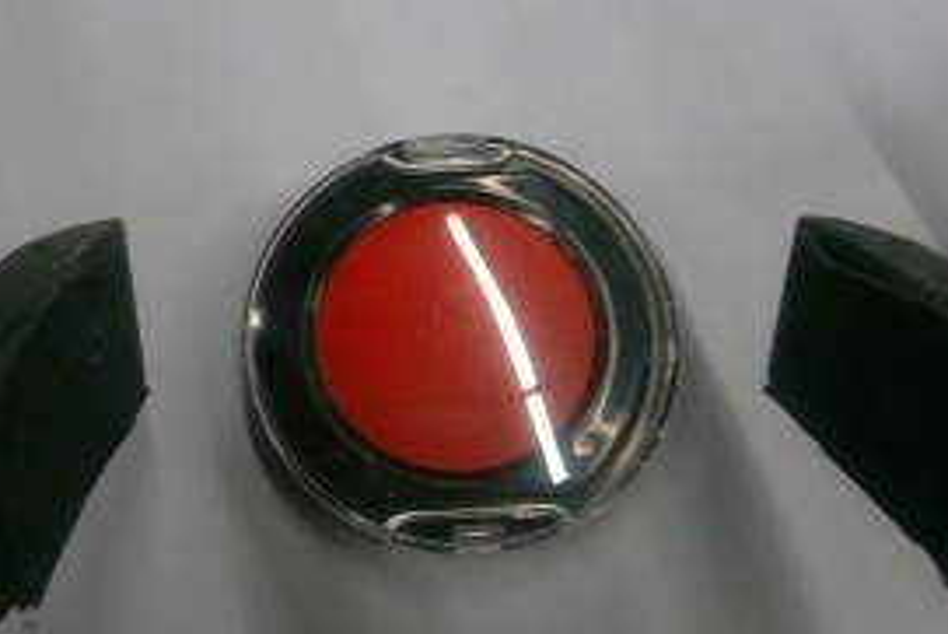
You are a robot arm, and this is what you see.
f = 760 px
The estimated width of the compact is 0.061 m.
